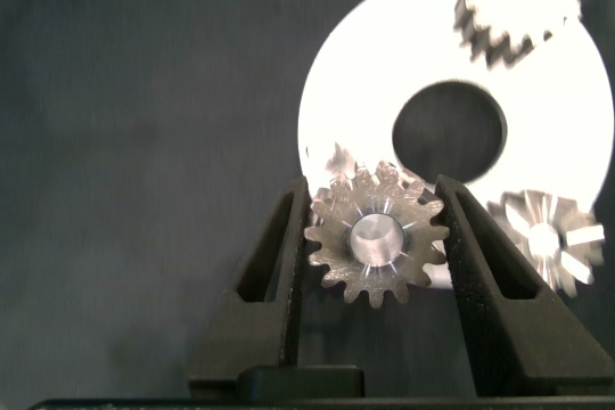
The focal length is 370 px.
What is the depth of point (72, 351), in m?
0.216
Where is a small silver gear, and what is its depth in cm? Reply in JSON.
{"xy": [555, 232], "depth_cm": 14.0}
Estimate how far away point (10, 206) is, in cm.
21.0
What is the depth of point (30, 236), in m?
0.210
